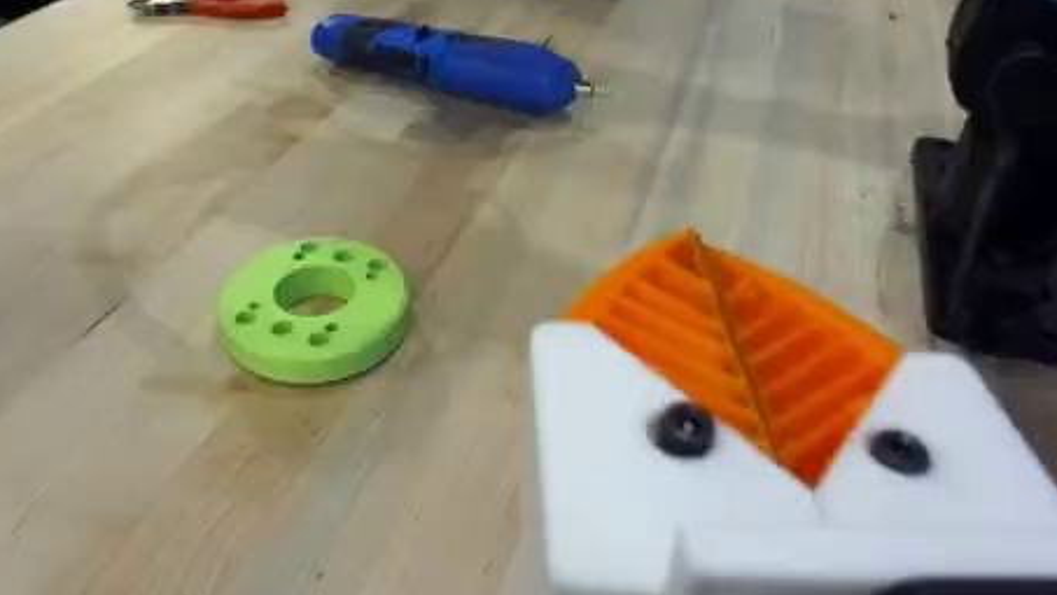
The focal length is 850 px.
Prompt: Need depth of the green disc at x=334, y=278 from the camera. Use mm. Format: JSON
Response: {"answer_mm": 418}

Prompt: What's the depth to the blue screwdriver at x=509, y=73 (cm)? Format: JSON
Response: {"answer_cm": 56.9}

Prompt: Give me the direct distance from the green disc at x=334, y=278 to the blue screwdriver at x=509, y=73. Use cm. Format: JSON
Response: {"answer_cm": 21.7}

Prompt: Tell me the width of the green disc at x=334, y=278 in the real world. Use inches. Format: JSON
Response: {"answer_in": 3.4}

